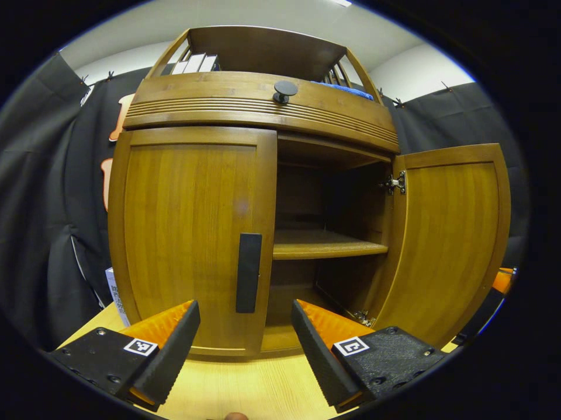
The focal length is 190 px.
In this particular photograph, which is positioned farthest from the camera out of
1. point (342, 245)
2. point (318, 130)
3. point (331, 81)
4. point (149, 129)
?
point (331, 81)

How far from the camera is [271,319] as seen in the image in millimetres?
460

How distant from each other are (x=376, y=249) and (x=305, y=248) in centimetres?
16.0

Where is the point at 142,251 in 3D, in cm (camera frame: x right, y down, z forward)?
(-21.3, 7.5, 22.6)

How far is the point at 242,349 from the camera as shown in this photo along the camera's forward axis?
28.6 cm

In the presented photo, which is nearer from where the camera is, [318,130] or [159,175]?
[159,175]

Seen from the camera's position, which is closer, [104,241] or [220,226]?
[220,226]

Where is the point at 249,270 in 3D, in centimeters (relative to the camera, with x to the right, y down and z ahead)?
(-4.0, 9.5, 24.4)

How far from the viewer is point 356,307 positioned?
438 mm

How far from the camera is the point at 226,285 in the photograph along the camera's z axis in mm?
266

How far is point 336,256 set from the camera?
339 mm

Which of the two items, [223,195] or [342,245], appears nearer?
[223,195]

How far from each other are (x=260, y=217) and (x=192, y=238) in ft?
0.356

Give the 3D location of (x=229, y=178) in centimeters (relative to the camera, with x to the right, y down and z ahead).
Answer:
(-7.3, -5.3, 26.2)

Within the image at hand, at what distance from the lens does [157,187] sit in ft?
0.759

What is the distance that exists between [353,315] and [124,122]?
0.747 m

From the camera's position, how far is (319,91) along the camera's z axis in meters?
0.296

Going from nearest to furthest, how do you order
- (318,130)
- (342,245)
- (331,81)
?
(318,130) < (342,245) < (331,81)

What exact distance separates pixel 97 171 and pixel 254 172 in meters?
0.793

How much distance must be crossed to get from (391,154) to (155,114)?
1.525 feet

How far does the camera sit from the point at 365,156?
0.348 meters

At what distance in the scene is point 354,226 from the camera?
0.511m

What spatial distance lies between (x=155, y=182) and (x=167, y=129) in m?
0.101
